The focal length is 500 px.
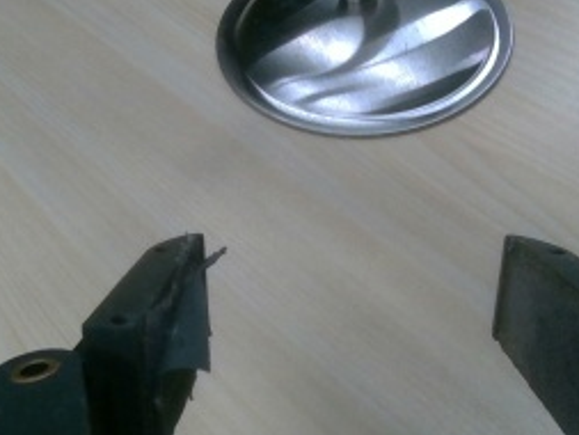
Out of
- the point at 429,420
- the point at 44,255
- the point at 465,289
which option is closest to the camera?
the point at 429,420

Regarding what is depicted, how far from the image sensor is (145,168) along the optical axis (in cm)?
22.2

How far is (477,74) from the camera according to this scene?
8.97 inches

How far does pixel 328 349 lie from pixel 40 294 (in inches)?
4.44

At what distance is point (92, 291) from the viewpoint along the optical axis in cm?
19.2

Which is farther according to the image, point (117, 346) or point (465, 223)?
point (465, 223)

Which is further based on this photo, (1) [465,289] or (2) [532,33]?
(2) [532,33]

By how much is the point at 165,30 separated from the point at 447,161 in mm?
165

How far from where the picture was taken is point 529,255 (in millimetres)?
88

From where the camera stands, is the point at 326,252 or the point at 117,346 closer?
the point at 117,346

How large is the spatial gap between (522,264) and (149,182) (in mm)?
166

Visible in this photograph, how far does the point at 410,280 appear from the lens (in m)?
0.181

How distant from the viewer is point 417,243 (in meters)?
0.189

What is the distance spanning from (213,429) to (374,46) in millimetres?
183

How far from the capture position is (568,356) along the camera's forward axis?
0.249 feet

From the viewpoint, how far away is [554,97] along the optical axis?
222 mm

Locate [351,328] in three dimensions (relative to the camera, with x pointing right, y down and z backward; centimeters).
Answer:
(2.2, 3.9, -17.4)

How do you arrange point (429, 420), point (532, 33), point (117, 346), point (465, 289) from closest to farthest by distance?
point (117, 346) → point (429, 420) → point (465, 289) → point (532, 33)

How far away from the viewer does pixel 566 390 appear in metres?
0.076

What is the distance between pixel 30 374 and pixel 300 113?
7.06 inches

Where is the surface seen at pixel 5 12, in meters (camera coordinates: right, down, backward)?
(-0.162, -0.117, -0.292)

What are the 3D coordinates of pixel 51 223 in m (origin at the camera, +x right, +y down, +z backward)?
(-0.099, 0.003, -0.211)

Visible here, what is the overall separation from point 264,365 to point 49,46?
21.2cm
